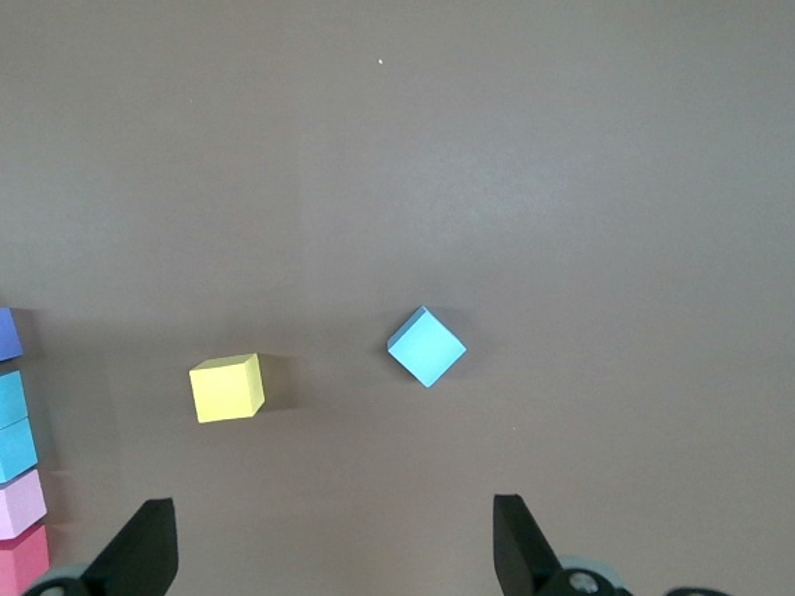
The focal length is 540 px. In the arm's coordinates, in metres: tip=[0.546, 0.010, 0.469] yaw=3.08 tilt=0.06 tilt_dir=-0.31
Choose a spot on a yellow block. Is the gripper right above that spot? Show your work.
Yellow block: at (226, 385)
Spot straight below the gripper: (381, 320)
Offset right in the image ≈ -0.167 m
Offset up in the image ≈ -0.063 m
Image right, in the arm's axes = (cos(yaw), sin(yaw)) = (cos(3.08), sin(3.08)) = (-0.998, 0.062)
Image up, in the arm's axes = (-sin(yaw), cos(yaw)) = (-0.062, -0.998)
Move = offset right · image right + offset up · image up = -0.167 · (-0.998, 0.062) + (-0.063) · (-0.062, -0.998) = (0.171, 0.053) m
New position = tip + move = (0.546, 0.010) + (0.171, 0.053) = (0.717, 0.063) m
Distance to move = √(0.171² + 0.053²) = 0.179 m
Lined up (within 0.02 m)? 0.179 ≥ 0.02, so no
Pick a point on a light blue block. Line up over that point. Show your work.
Light blue block: at (425, 346)
Spot straight below the gripper: (381, 320)
Offset right in the image ≈ 0.048 m
Offset up in the image ≈ -0.021 m
Image right, in the arm's axes = (cos(yaw), sin(yaw)) = (cos(3.08), sin(3.08)) = (-0.998, 0.062)
Image up, in the arm's axes = (-sin(yaw), cos(yaw)) = (-0.062, -0.998)
Move = offset right · image right + offset up · image up = 0.048 · (-0.998, 0.062) + (-0.021) · (-0.062, -0.998) = (-0.047, 0.024) m
New position = tip + move = (0.546, 0.010) + (-0.047, 0.024) = (0.499, 0.034) m
Distance to move = √((-0.047)² + 0.024²) = 0.053 m
Lined up before moving (within 0.02 m)? 0.053 ≥ 0.02, so no
